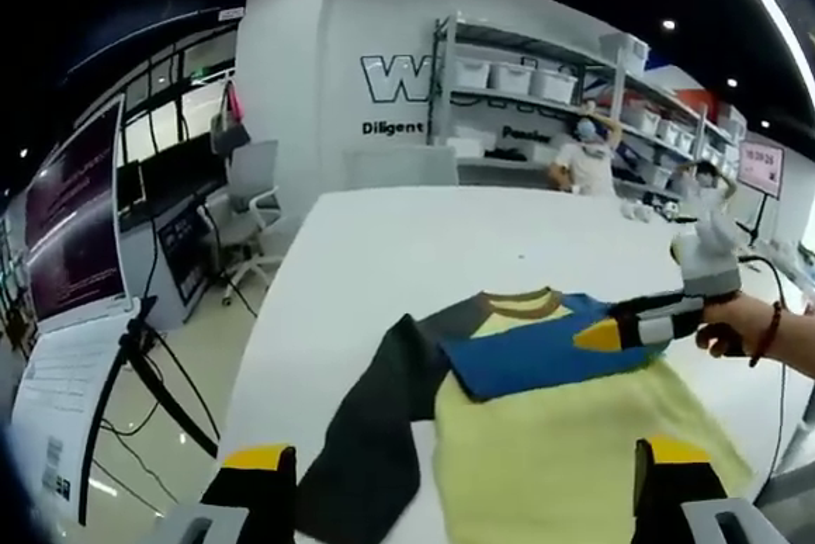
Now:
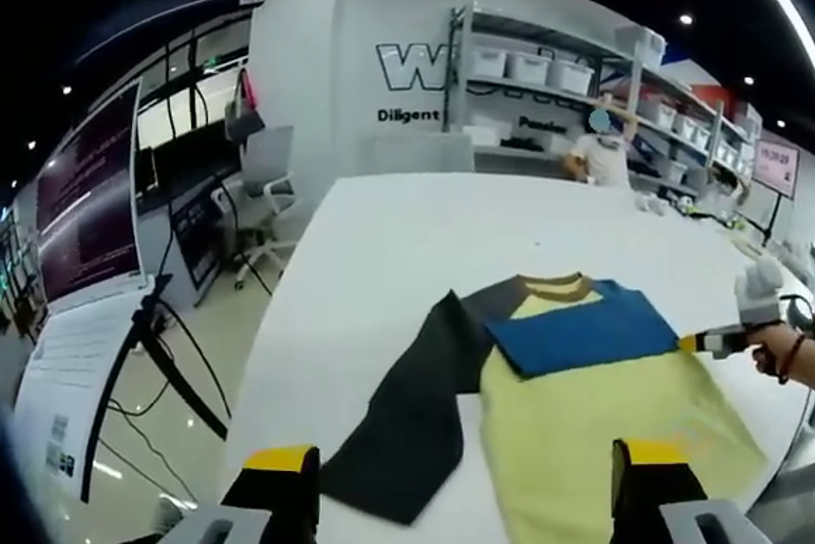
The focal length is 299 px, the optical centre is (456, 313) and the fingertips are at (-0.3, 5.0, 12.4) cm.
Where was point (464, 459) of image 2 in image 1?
[420, 489]
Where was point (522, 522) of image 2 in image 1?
out of view
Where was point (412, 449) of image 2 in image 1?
[372, 478]
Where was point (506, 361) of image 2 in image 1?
[461, 386]
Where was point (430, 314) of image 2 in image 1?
[385, 338]
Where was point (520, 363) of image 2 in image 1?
[475, 387]
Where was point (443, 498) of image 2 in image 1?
[400, 529]
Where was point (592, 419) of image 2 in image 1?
[553, 442]
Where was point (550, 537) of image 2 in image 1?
out of view
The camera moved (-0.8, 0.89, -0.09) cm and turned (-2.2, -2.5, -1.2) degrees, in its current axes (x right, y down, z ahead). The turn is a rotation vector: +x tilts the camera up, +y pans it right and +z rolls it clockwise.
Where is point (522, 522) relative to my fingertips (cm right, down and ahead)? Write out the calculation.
Match in image 1: out of view, so can't triangulate
Depth ~ 19.6 cm
Right of the camera ~ 5.3 cm
Down from the camera ~ 17.0 cm
Offset = (right, down, depth) - fingertips = (5.3, 17.0, 19.6) - (-0.3, 5.0, 12.4) = (5.6, 12.0, 7.2) cm
Is that point where the fingertips would close? no
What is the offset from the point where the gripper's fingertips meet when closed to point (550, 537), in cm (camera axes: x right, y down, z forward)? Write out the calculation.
Match in image 1: out of view, so can't triangulate
Depth ~ 18.4 cm
Right of the camera ~ 7.6 cm
Down from the camera ~ 18.3 cm
Offset = (right, down, depth) - fingertips = (7.6, 18.3, 18.4) - (-0.3, 5.0, 12.4) = (7.9, 13.3, 6.0) cm
Is that point where the fingertips would close? no
